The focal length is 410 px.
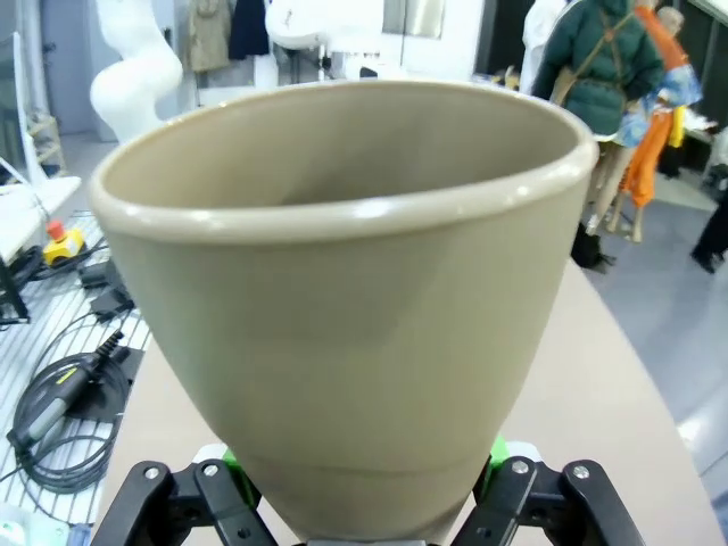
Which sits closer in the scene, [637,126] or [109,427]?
[109,427]

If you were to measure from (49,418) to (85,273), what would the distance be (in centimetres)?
34.6

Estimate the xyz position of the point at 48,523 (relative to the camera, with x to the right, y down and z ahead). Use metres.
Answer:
(-0.393, 0.293, 0.338)

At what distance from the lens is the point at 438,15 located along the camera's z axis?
337.8 centimetres

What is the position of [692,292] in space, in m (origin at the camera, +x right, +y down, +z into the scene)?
(2.154, 0.040, 2.127)

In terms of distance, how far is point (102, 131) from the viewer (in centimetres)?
344.2

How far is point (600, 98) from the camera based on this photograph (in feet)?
4.91

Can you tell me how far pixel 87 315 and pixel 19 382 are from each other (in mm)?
179

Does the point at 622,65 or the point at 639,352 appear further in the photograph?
the point at 639,352

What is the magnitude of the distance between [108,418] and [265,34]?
150.35 inches

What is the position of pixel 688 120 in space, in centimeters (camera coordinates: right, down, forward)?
(386.2, -199.5, 355.9)

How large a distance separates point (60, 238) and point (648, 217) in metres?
3.81

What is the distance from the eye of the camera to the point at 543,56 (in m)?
1.61

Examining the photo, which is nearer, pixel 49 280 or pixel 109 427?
pixel 109 427

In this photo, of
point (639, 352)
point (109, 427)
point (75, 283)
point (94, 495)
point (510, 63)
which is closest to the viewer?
point (94, 495)

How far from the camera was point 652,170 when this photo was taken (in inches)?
88.49

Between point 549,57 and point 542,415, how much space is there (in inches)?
70.42

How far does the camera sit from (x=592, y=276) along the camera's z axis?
2160 mm

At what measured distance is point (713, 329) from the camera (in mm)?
1858

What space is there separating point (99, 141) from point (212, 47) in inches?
61.86

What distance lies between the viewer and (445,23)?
3438 mm

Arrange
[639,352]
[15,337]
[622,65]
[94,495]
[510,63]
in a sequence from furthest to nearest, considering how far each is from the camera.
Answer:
1. [510,63]
2. [639,352]
3. [622,65]
4. [15,337]
5. [94,495]

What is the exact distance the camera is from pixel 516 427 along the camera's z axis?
37.3 centimetres
